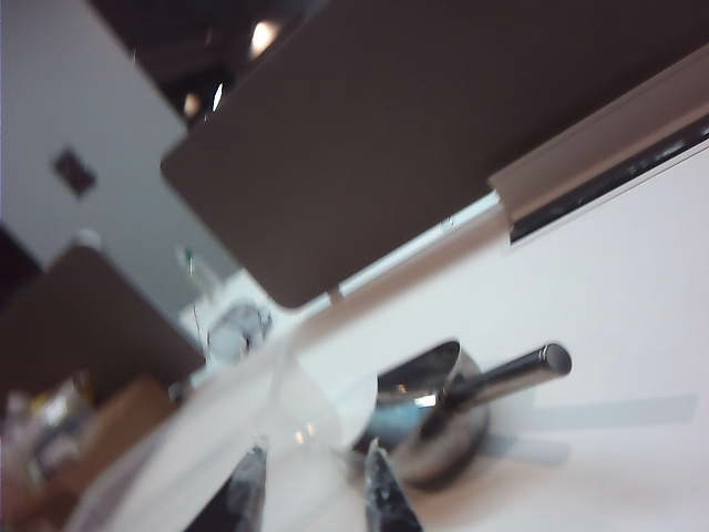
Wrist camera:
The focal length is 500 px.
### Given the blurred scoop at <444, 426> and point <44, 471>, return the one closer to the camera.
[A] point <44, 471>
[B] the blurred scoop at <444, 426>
B

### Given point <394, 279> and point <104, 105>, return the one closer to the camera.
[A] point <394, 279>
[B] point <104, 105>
A

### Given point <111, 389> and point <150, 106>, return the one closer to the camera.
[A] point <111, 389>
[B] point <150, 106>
A

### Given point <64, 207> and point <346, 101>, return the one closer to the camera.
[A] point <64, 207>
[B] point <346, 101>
B

